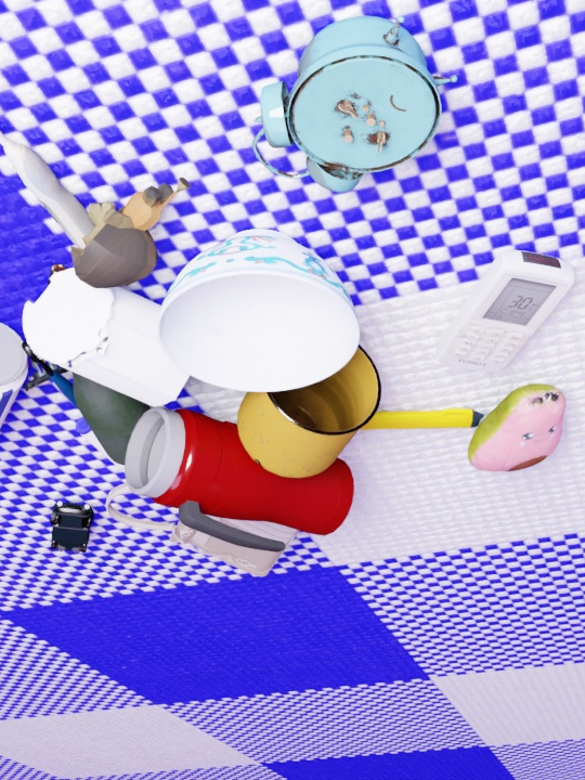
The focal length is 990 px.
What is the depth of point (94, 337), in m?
0.713
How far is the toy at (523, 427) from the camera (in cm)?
90.1
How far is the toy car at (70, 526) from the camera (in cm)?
110.6
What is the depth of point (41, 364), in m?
0.793
